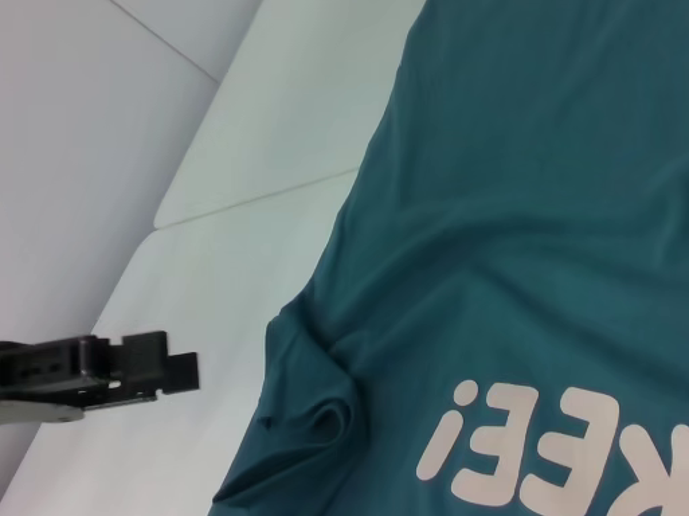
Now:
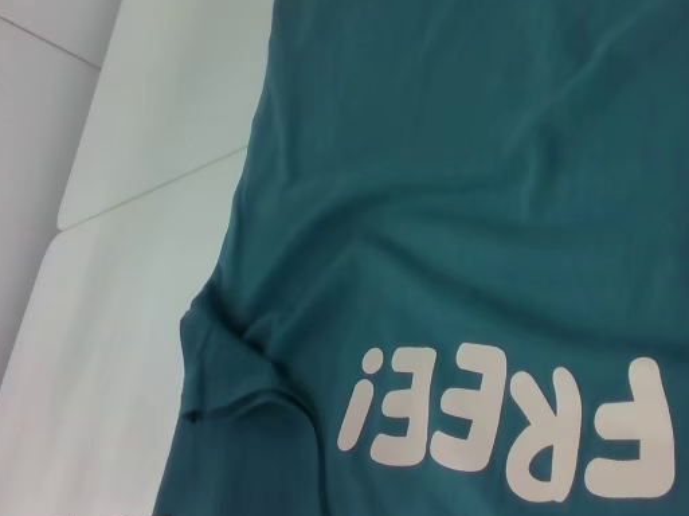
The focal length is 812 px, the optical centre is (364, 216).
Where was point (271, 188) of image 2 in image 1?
[379, 210]
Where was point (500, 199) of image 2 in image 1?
[629, 246]
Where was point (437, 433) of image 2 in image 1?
[529, 476]
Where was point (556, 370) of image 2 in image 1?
[677, 427]
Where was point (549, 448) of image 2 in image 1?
[657, 508]
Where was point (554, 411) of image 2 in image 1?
[667, 471]
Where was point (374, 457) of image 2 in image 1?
[454, 491]
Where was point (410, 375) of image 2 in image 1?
[506, 413]
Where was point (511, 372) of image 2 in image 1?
[622, 424]
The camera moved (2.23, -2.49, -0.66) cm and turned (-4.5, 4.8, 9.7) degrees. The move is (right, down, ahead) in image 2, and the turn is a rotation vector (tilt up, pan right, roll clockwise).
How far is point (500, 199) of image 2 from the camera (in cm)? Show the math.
Same point in image 1: (629, 246)
Lens distortion: small
Without the rotation = (629, 246) rotated by (4.5, -4.8, -9.7) degrees = (552, 144)
Disparity in y = 144 - 199 = -55 px
Pixels from centre = 144 - 216 = -72 px
Depth = (focal length * move down - pixels from centre * move ahead) / disparity = (812 * (-2.49) - (-72) * (-0.66)) / (-55) = (-2021.88 - 47.52) / (-55) = -2069.4 / (-55) = 37.6 cm
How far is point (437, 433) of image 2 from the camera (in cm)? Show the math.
Same point in image 1: (529, 476)
Lens distortion: small
Without the rotation = (529, 476) rotated by (4.5, -4.8, -9.7) degrees = (491, 380)
Disparity in x = 491 - 437 = 54 px
Pixels from centre = 491 - 364 = 127 px
Depth = (focal length * move right - pixels from centre * move ahead) / disparity = (812 * 2.23 - 127 * (-0.66)) / 54 = (1810.76 - (-83.82)) / 54 = 1894.58 / 54 = 35.1 cm
